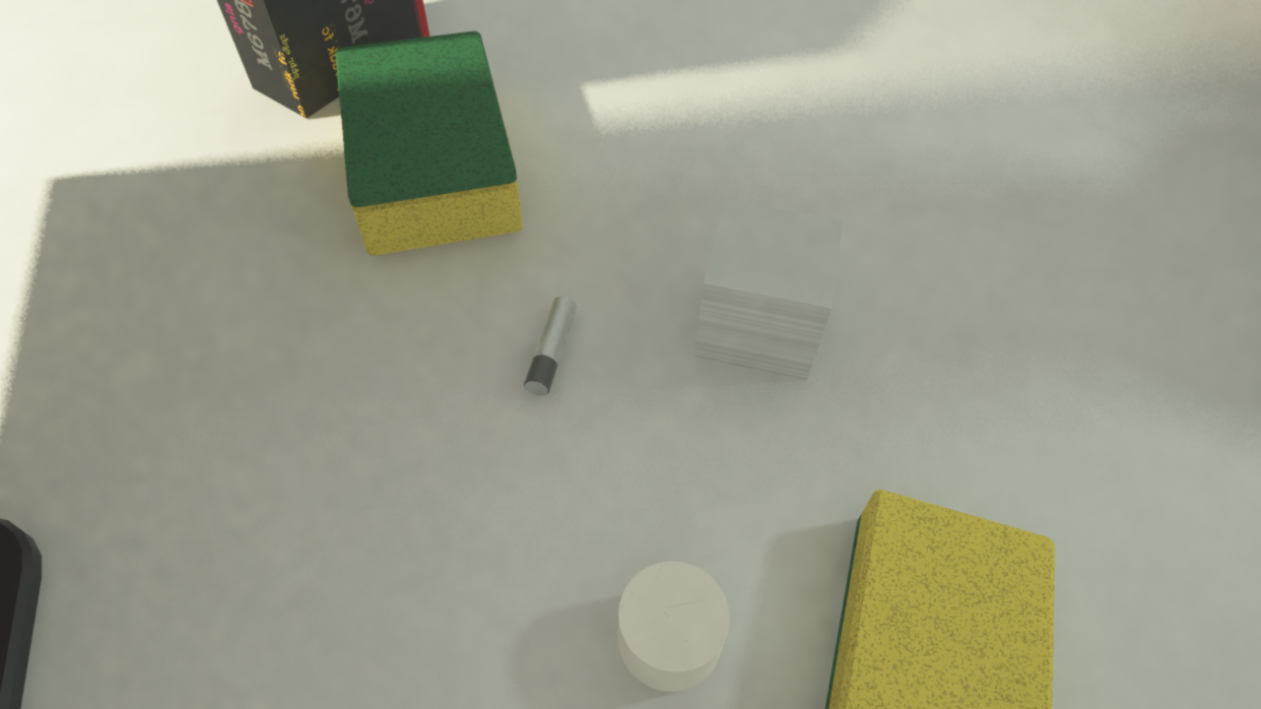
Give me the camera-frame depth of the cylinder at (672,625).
Around 25.5 cm

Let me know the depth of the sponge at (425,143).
Around 36.2 cm

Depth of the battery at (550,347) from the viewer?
Around 33.2 cm

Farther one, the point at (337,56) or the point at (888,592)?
The point at (337,56)

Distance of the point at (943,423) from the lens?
Around 32.7 cm

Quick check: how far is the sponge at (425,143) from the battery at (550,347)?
Around 11.0 cm

